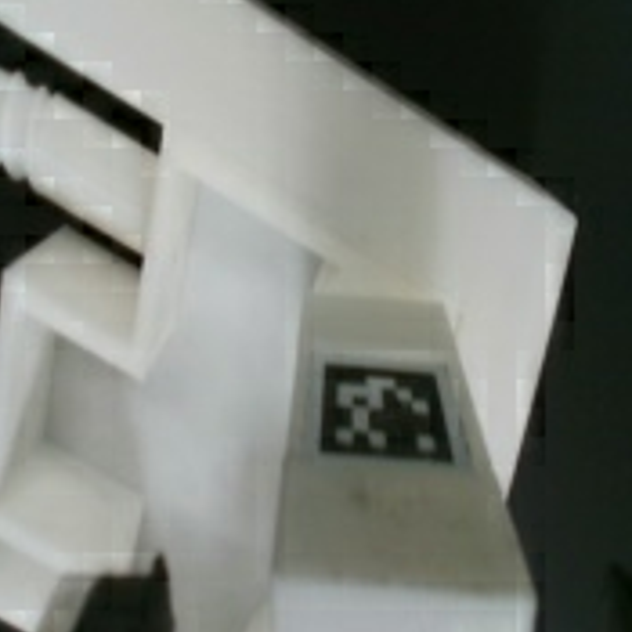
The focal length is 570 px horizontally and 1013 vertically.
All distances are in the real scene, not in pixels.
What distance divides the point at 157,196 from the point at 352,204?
0.045 metres

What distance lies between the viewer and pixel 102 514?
6.55 inches

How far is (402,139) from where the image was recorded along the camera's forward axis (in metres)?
0.126

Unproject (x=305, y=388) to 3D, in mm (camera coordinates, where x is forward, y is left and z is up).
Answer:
(98, 2, -7)

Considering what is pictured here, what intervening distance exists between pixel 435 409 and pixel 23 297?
0.101m

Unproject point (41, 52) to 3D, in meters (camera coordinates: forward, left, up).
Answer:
(0.157, 0.073, 0.040)

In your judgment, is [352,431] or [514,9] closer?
[352,431]

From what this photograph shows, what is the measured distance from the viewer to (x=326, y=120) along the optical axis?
0.416 ft

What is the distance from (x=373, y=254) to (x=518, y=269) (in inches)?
1.30

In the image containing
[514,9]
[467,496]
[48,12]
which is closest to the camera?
[467,496]

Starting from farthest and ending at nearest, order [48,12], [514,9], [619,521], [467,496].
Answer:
1. [619,521]
2. [514,9]
3. [48,12]
4. [467,496]

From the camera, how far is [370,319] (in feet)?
0.390

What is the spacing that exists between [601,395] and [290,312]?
0.302ft

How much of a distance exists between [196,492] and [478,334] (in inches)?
3.55

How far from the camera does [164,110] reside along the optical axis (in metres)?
0.129

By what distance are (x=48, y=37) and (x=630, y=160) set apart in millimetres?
146

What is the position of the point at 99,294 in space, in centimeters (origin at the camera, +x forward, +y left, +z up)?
(15.0, 5.5, 0.3)

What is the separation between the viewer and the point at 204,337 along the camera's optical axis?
0.547 ft

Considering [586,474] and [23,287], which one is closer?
[23,287]

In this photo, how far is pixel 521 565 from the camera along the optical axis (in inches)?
2.75

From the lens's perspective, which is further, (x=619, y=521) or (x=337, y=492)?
(x=619, y=521)

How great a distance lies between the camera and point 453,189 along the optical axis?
12.7 cm

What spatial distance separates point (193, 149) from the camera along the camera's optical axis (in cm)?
13.0
